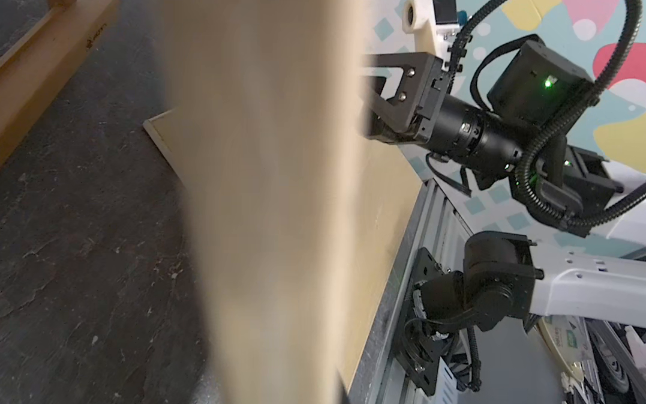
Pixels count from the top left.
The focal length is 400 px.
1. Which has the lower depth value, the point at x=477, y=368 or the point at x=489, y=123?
the point at x=489, y=123
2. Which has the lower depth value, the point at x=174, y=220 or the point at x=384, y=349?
the point at x=174, y=220
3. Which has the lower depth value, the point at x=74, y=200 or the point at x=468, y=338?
the point at x=74, y=200
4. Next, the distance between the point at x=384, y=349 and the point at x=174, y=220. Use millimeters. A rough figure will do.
approx. 262 millimeters
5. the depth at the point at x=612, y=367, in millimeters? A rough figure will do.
approx. 879 millimeters
